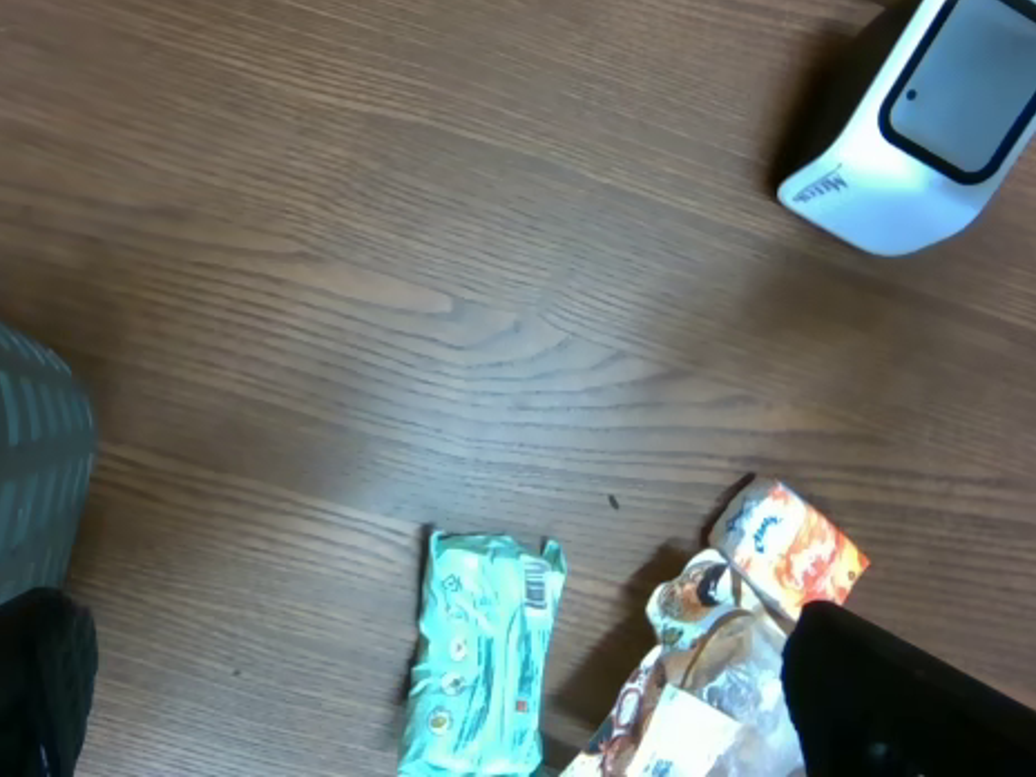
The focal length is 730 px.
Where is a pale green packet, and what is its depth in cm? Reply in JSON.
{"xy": [490, 583], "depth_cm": 36.8}
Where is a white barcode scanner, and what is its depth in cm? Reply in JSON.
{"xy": [952, 77], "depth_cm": 35.9}
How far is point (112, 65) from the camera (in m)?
0.37
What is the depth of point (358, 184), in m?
0.39
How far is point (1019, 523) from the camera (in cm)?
44.6
